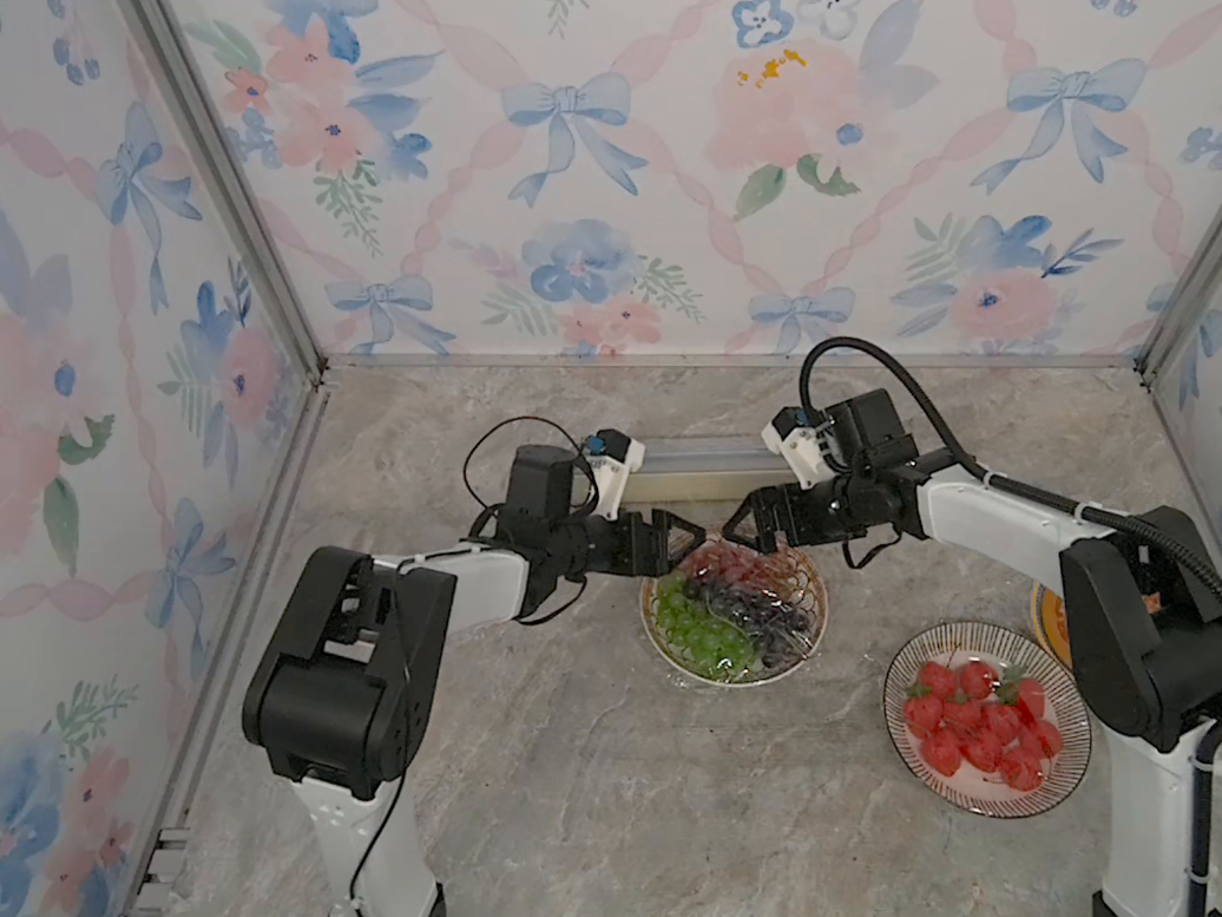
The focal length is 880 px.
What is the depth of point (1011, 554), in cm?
65.9
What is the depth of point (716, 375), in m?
1.226
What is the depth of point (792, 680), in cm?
93.1
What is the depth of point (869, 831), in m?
0.846
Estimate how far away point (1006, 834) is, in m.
0.841
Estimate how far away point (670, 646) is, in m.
0.940
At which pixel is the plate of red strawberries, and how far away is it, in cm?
(987, 719), 87.1 cm
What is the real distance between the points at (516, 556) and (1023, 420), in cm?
75.4
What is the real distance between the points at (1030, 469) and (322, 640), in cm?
89.5
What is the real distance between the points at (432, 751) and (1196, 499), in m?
0.985
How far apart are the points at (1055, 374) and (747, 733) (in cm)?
68.5
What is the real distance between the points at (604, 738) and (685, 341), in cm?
57.4
